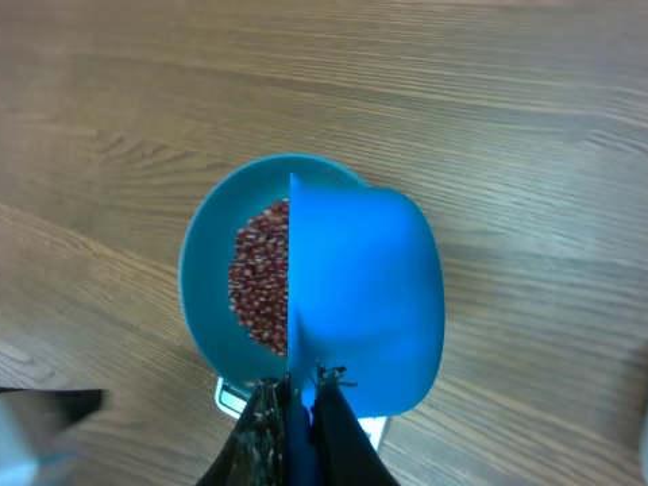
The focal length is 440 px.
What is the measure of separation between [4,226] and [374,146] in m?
0.481

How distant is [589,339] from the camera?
0.319 m

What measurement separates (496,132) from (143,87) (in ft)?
1.211

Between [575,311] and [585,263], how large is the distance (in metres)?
0.035

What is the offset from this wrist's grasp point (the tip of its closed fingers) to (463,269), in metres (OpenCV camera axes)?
(0.114, -0.014, 0.256)

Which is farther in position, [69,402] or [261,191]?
[261,191]

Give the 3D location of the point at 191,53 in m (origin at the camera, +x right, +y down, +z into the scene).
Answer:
(-0.141, -0.201, 0.456)

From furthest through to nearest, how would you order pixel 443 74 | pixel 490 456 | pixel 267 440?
pixel 443 74 → pixel 490 456 → pixel 267 440

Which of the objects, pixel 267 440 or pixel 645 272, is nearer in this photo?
pixel 267 440

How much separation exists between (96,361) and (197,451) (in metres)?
0.156

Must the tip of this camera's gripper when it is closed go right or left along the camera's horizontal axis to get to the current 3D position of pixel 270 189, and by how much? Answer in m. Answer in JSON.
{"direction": "left", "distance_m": 0.038}

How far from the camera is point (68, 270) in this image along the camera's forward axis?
496 mm

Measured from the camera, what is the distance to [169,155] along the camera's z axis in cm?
45.7

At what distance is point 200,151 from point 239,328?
0.197 m

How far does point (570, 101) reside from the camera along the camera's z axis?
33.2cm

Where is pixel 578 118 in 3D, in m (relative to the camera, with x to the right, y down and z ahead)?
(0.190, -0.093, 0.330)

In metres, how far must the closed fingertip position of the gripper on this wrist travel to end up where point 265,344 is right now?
0.259

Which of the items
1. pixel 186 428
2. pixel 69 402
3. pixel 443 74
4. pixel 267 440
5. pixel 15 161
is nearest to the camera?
pixel 267 440

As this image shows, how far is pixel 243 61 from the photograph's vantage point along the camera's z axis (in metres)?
0.433

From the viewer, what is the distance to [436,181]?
1.188 ft

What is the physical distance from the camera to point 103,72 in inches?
19.62

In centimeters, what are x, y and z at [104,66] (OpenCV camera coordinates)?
(-25.6, -20.5, 49.8)

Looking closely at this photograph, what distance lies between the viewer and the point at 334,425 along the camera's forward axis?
2.76 inches

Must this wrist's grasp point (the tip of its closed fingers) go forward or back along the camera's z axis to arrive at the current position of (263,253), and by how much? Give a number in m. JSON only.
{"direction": "forward", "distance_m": 0.252}

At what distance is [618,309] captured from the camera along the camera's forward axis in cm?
31.4

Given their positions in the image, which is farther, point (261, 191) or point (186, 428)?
point (186, 428)

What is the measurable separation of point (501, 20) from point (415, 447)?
35.1 cm
